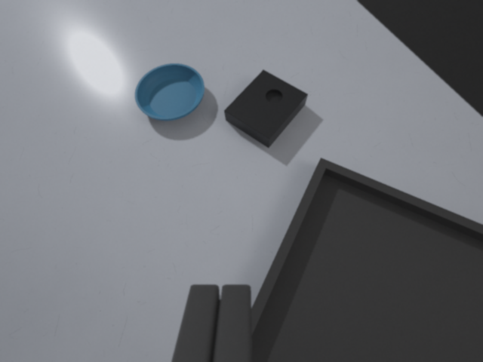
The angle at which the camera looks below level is 68 degrees.
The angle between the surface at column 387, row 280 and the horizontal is 0 degrees.
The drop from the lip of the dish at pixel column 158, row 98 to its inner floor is 11 millimeters.
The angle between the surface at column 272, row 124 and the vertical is 90 degrees.
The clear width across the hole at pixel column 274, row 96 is 16 millimeters.
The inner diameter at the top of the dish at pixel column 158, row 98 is 64 millimeters.
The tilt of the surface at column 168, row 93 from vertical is 90 degrees.
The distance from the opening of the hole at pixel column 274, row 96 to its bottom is 4 millimeters.
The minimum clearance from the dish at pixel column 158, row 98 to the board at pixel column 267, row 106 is 27 millimeters.
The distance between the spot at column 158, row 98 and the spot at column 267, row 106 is 112 millimeters.
